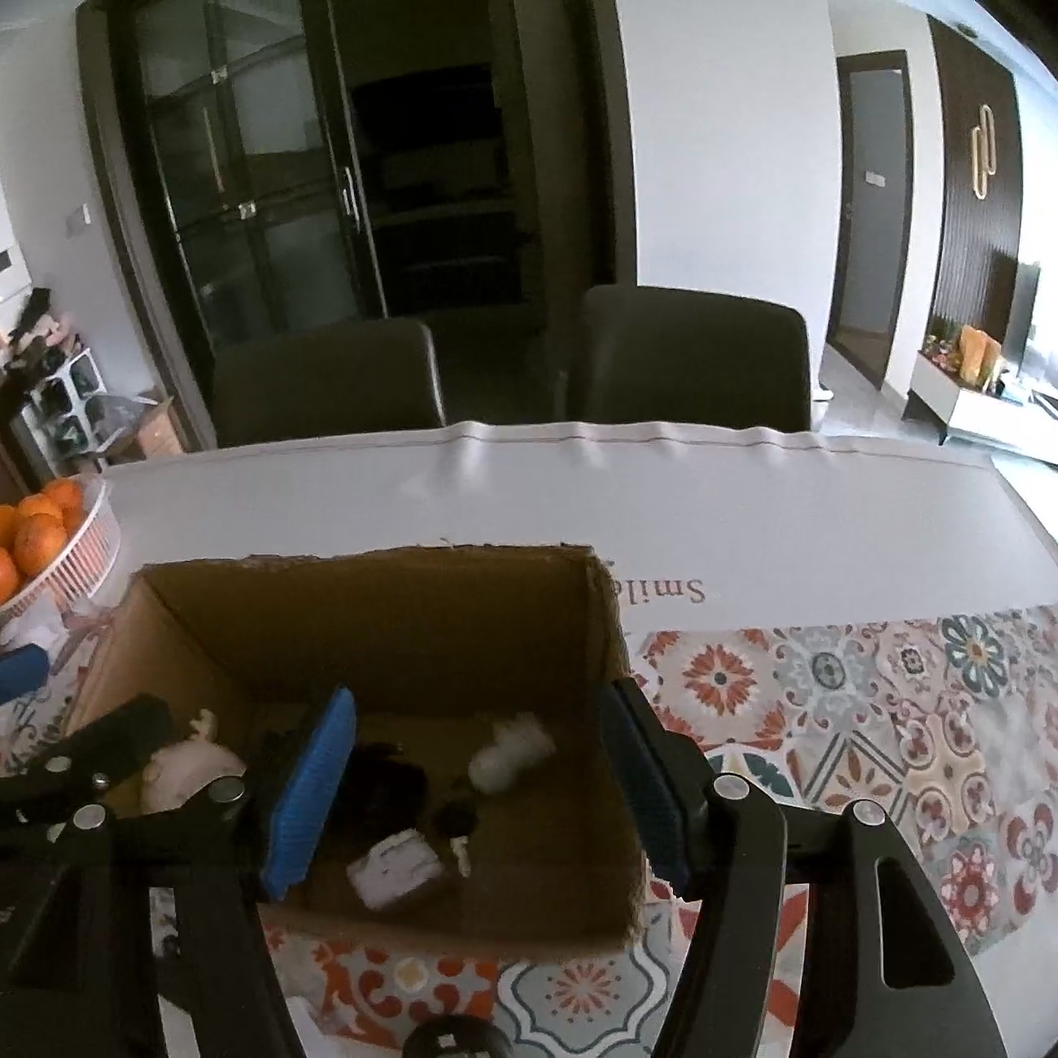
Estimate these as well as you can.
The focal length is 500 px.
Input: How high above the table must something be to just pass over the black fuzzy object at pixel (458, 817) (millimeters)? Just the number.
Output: 16
